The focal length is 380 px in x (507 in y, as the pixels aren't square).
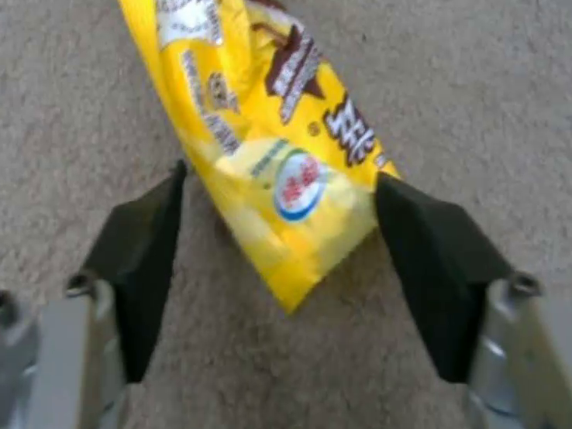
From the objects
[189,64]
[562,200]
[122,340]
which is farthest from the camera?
[562,200]

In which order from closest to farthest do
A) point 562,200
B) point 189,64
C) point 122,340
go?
point 122,340 → point 189,64 → point 562,200

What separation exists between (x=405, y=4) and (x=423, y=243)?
0.119 metres

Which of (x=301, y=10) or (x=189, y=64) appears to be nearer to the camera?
(x=189, y=64)

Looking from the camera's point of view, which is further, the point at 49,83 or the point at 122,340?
the point at 49,83

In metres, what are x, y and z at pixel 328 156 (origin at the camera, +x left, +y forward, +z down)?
(-0.014, 0.132, -0.015)

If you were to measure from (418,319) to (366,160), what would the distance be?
46 millimetres

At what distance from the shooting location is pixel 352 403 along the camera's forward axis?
133mm

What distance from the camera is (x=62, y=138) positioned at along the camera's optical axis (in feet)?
0.477

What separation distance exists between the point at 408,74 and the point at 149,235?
130 millimetres

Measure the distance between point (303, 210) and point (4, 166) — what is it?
0.378ft

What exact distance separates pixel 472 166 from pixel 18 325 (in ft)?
0.530

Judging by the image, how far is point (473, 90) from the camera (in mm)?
175

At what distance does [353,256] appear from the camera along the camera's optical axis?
0.482ft

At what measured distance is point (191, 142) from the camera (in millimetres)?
123

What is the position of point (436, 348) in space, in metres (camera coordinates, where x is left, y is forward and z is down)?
(-0.037, 0.097, 0.024)

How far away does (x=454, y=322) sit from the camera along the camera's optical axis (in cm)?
8.9

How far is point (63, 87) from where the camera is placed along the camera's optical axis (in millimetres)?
152

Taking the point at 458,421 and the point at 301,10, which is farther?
the point at 301,10

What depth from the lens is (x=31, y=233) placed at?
0.436ft

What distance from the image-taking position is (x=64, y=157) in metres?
0.143

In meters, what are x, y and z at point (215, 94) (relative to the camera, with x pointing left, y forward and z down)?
(0.023, 0.125, -0.029)
